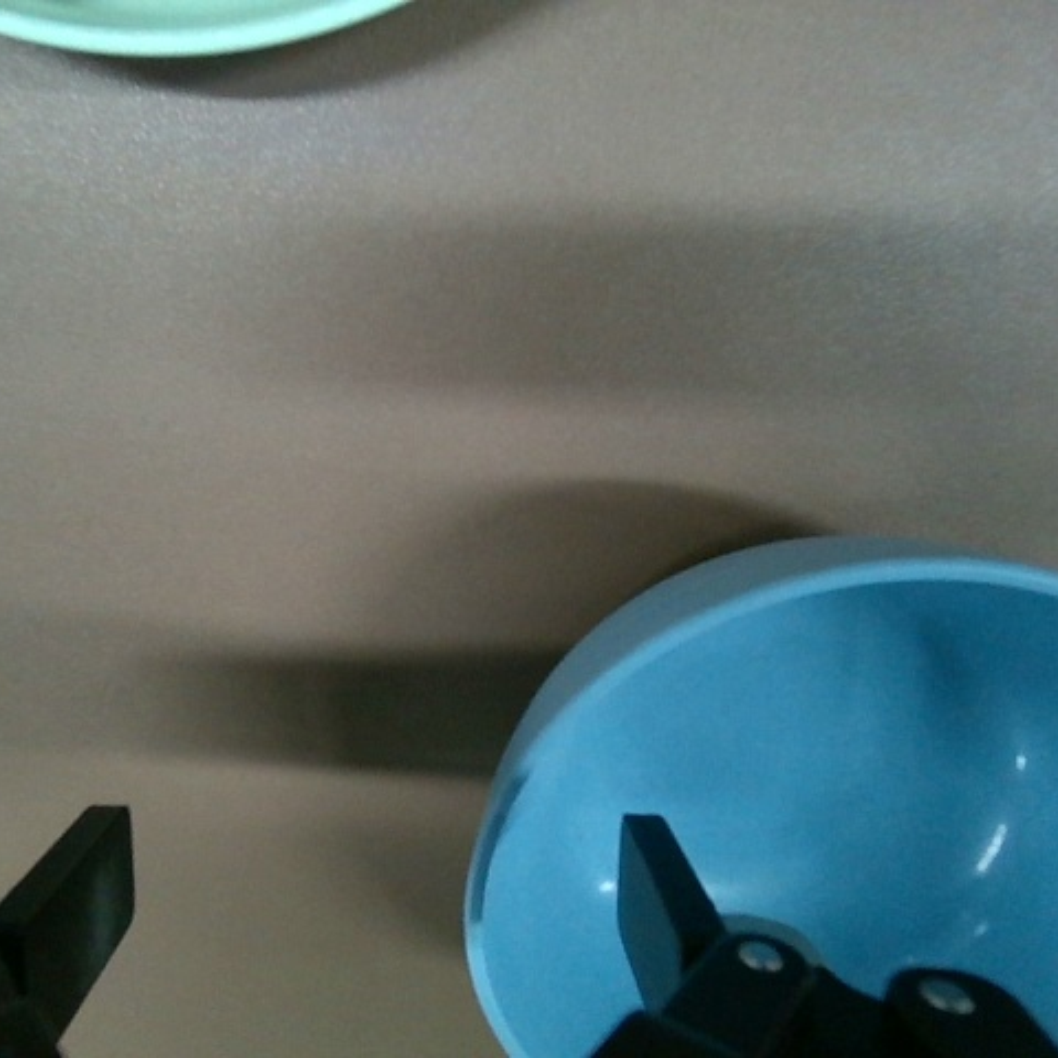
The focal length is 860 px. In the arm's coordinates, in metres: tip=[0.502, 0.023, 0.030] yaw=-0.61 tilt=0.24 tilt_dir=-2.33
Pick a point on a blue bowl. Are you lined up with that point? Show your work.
Blue bowl: pixel (865, 772)
Where the gripper would land: (391, 751)
Error right in the picture ~ 0.107 m
Error up in the picture ~ -0.002 m
Picture right, in the arm's axes = (cos(yaw), sin(yaw)) = (cos(-0.61), sin(-0.61)) = (0.820, -0.573)
Picture up, in the arm's axes = (-sin(yaw), cos(yaw)) = (0.573, 0.820)
Move = error right * picture right + error up * picture up = 0.107 * (0.820, -0.573) + (-0.002) * (0.573, 0.820) = (0.087, -0.063) m
New position = tip + move = (0.502, 0.023) + (0.087, -0.063) = (0.589, -0.040) m
Distance to move = sqrt(0.087**2 + (-0.063)**2) = 0.107 m
Lined up (within 0.02 m)? 0.107 >= 0.02, so no
